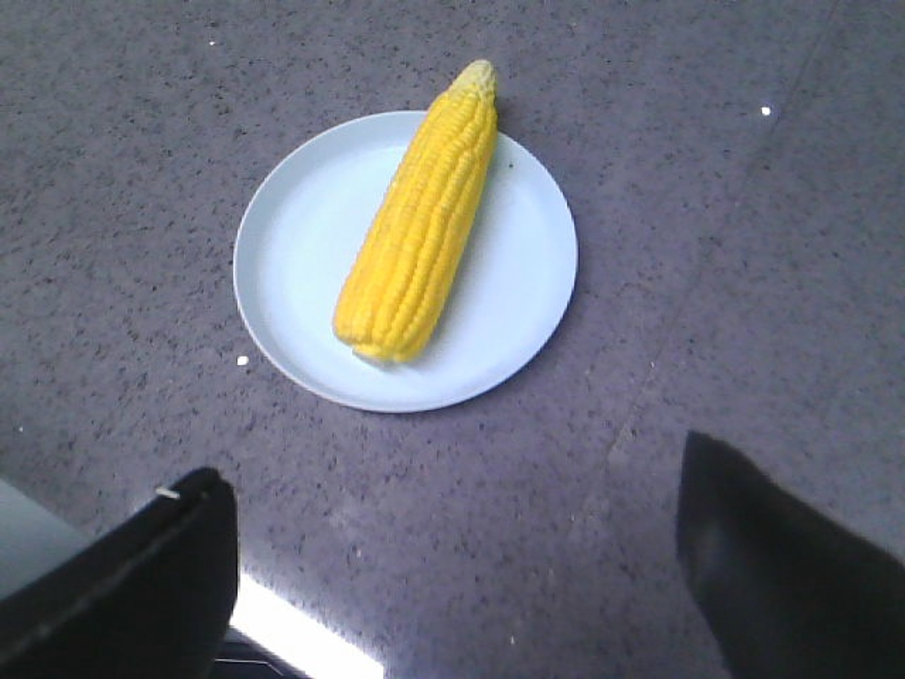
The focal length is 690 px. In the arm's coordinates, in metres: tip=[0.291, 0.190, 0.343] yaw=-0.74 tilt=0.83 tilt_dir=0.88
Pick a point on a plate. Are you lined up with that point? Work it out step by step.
Plate: at (308, 215)
Where the gripper would land if lowered vertically: (491, 618)
Offset right in the picture ≈ -0.096 m
Offset up in the picture ≈ 0.213 m
Picture right, in the arm's axes = (cos(yaw), sin(yaw)) = (cos(-0.74), sin(-0.74)) = (0.738, -0.674)
Picture up, in the arm's axes = (-sin(yaw), cos(yaw)) = (0.674, 0.738)
Move = offset right * picture right + offset up * picture up = -0.096 * (0.738, -0.674) + 0.213 * (0.674, 0.738) = (0.073, 0.222) m
Target = tip + move = (0.291, 0.190) + (0.073, 0.222) = (0.364, 0.412) m
Length of the move = sqrt(0.073^2 + 0.222^2) = 0.234 m
Lined up (within 0.02 m)? 0.234 >= 0.02, so no
